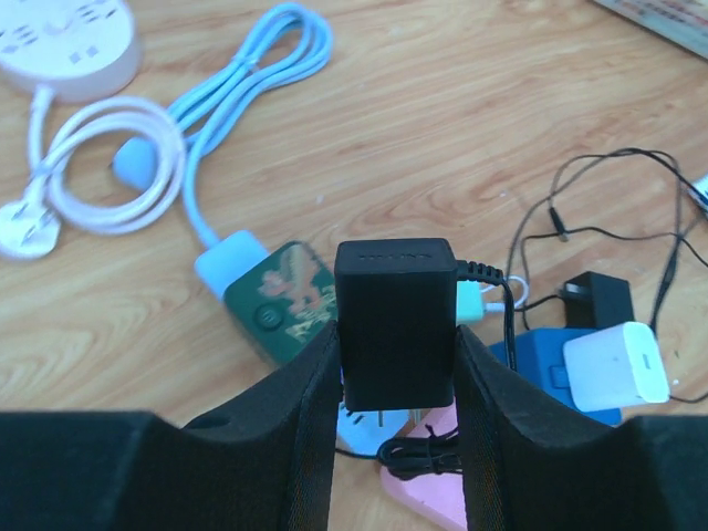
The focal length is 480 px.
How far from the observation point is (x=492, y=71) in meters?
0.475

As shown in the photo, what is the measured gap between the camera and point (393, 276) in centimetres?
13.1

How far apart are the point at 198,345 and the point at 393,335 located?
0.755ft

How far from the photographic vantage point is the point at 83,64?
0.368 m

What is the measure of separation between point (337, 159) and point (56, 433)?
384 millimetres

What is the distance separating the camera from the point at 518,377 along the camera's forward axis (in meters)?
0.097

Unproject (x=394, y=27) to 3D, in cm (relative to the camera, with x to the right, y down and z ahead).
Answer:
(4.1, -23.8, 47.4)

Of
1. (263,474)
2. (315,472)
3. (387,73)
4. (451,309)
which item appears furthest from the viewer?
(387,73)

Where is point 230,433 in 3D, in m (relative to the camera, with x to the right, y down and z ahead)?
(-0.017, 0.023, 0.067)

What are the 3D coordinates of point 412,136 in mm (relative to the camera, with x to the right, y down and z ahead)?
(53, -116, 428)

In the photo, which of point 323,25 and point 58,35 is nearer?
point 58,35

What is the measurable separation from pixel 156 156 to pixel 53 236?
0.084 m

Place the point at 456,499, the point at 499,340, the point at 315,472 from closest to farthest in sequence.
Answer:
the point at 315,472 → the point at 456,499 → the point at 499,340

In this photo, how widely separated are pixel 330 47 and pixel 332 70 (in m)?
0.019

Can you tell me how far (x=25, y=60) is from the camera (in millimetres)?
363

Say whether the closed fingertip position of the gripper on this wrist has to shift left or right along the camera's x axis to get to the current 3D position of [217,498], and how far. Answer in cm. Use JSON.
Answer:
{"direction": "left", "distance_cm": 3.0}

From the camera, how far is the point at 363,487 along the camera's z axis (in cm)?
31.4

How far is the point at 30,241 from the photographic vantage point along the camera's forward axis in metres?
0.323

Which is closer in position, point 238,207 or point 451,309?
point 451,309

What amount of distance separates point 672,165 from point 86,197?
1.764 ft

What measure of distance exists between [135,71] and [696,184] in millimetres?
528

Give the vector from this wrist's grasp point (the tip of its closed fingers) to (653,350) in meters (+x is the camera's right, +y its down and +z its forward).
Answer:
(0.146, 0.026, 0.092)

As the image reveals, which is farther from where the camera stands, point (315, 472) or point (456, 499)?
point (456, 499)

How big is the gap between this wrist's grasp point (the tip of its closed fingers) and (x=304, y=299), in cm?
12.4

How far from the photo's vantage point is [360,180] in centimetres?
40.2

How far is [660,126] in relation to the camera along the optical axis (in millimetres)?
486

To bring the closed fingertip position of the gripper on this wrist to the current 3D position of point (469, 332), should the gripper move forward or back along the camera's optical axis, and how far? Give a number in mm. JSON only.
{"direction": "back", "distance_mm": 18}
